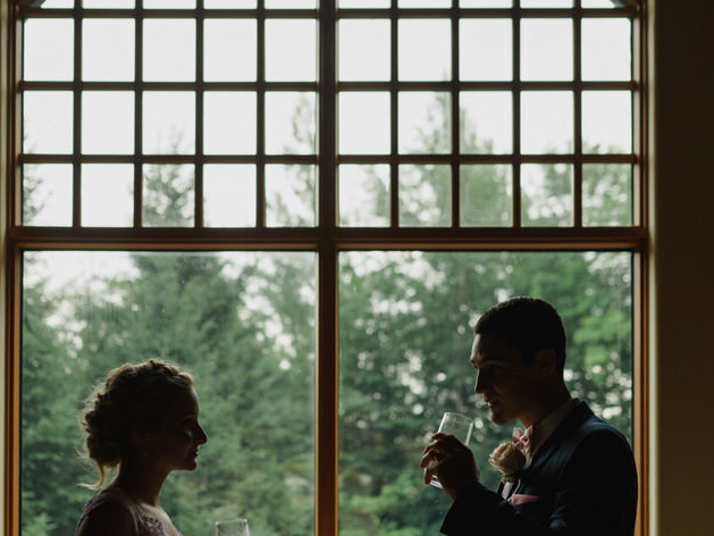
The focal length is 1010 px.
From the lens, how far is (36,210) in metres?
3.45

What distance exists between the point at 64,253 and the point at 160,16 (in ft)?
2.92

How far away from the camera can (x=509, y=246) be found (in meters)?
3.48

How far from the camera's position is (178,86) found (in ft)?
11.5

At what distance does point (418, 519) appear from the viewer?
3.40 meters

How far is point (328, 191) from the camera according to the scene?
3459 millimetres

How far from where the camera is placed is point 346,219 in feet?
11.4

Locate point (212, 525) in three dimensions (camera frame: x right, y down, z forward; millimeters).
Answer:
(-484, 863, 3394)

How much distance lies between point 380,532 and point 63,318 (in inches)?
50.9

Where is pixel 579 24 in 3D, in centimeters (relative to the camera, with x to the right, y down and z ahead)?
(77, -85, 355)

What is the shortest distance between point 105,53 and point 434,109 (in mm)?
1163

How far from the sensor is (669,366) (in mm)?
3354

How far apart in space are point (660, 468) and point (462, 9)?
1681mm

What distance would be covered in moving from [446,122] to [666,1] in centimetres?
83

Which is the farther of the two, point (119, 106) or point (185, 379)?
point (119, 106)

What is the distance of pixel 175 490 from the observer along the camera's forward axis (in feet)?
11.0

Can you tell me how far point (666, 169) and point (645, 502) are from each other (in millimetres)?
1107

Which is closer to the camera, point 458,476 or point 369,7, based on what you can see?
point 458,476

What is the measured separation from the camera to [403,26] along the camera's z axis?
140 inches

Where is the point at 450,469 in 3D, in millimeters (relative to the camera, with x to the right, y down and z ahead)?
(200, 434, 2193)

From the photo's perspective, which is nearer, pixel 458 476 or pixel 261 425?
pixel 458 476
